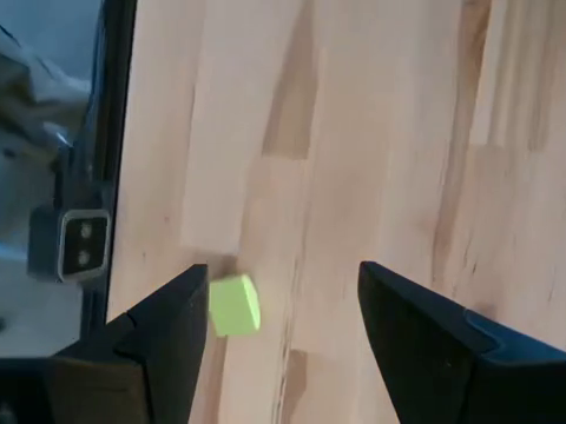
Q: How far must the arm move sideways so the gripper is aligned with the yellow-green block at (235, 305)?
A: Left: 2.2cm.
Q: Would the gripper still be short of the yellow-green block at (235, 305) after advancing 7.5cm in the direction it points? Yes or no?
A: Yes.
